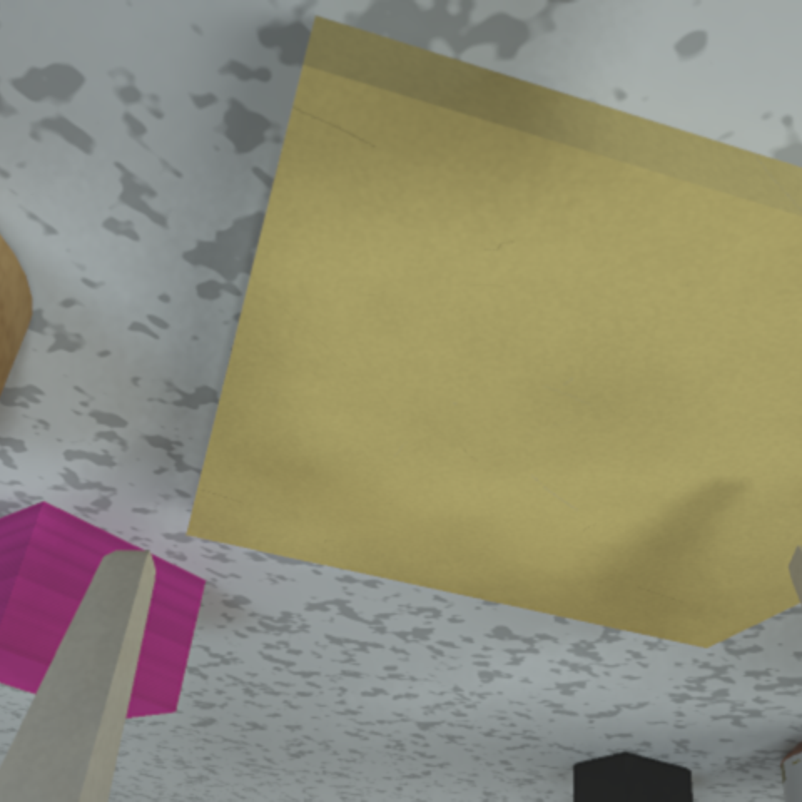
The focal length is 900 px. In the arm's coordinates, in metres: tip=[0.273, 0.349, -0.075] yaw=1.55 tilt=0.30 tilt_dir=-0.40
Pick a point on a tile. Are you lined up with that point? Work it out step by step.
Tile: pixel (553, 353)
Where the gripper would land: (478, 410)
Gap right in the image ≈ 0.008 m
Gap up in the image ≈ 0.014 m
Image right, in the arm's axes = (cos(yaw), sin(yaw)) = (cos(1.55), sin(1.55)) = (0.021, 1.000)
Image up, in the arm's axes = (-sin(yaw), cos(yaw)) = (-1.000, 0.021)
Move = gap right × image right + gap up × image up = 0.008 × (0.021, 1.000) + 0.014 × (-1.000, 0.021) = (-0.014, 0.008) m
Target = tip + move = (0.273, 0.349) + (-0.014, 0.008) = (0.259, 0.357) m
Distance to move = √((-0.014)² + 0.008²) = 0.016 m
Lined up (within 0.02 m)? 0.016 < 0.02, so yes
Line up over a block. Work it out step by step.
Block: pixel (42, 597)
Where the gripper would land: (478, 410)
Gap right in the image ≈ -0.079 m
Gap up in the image ≈ -0.063 m
Image right, in the arm's axes = (cos(yaw), sin(yaw)) = (cos(1.55), sin(1.55)) = (0.021, 1.000)
Image up, in the arm's axes = (-sin(yaw), cos(yaw)) = (-1.000, 0.021)
Move = gap right × image right + gap up × image up = -0.079 × (0.021, 1.000) + (-0.063) × (-1.000, 0.021) = (0.061, -0.080) m
Target = tip + move = (0.273, 0.349) + (0.061, -0.080) = (0.334, 0.269) m
Distance to move = √(0.061² + (-0.080)²) = 0.101 m
Lined up before moving (within 0.02 m)? 0.101 ≥ 0.02, so no
